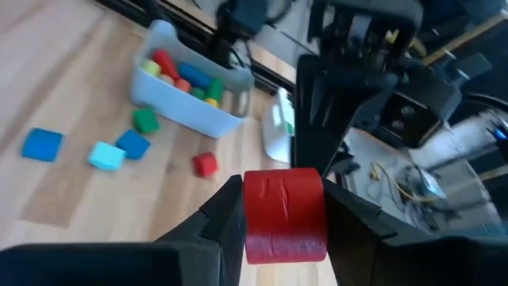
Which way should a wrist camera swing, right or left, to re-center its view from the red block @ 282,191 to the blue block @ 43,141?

left

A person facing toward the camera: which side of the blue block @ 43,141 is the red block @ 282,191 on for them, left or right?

left

